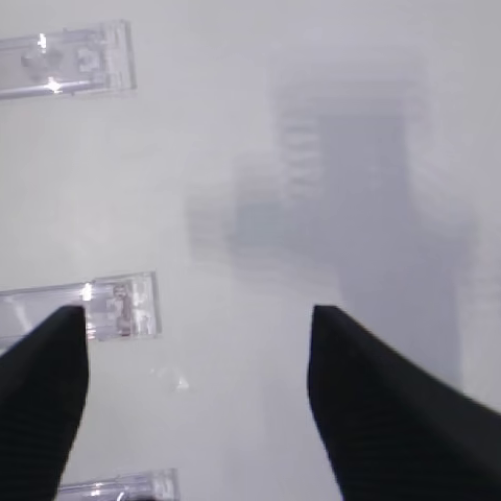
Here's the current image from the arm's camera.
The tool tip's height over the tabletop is 7.2 inches.
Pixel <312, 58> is 0.0 inches above the tabletop.
